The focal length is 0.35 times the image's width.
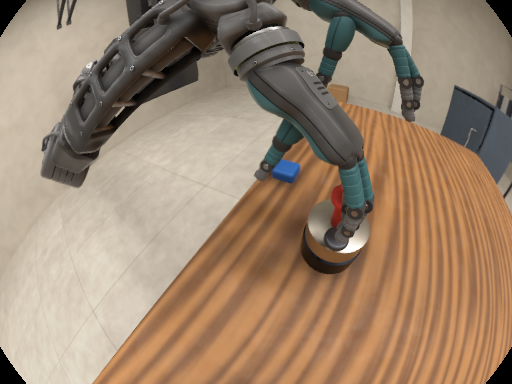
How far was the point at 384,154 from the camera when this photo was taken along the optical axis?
0.515 m

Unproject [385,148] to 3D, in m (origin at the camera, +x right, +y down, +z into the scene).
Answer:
(0.487, -0.164, 0.543)

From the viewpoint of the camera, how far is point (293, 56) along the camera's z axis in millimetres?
103

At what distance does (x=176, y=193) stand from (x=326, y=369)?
1.780 m

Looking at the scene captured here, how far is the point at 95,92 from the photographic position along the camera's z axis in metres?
0.107

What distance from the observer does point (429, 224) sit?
297mm

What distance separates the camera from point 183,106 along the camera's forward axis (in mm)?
4214

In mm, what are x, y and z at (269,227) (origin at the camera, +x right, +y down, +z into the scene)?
(27, 72, 359)

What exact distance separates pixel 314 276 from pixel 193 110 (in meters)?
4.304

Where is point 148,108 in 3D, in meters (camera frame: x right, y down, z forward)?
(-2.523, -1.960, 3.396)

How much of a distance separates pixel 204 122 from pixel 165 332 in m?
3.260

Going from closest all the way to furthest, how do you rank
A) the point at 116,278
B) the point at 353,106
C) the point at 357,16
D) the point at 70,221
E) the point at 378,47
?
1. the point at 357,16
2. the point at 353,106
3. the point at 116,278
4. the point at 70,221
5. the point at 378,47

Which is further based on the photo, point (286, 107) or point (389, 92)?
point (389, 92)

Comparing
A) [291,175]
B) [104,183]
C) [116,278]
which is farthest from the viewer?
[104,183]

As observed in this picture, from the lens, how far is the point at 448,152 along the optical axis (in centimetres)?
51.8

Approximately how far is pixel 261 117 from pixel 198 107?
76.08 inches

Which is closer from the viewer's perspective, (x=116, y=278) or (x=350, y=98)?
(x=116, y=278)

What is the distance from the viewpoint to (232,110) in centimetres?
332.5

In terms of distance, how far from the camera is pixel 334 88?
3183 mm

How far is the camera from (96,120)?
12.2cm

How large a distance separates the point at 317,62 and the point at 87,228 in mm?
5578

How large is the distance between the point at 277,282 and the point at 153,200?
1.738m

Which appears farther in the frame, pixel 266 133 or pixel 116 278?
pixel 266 133
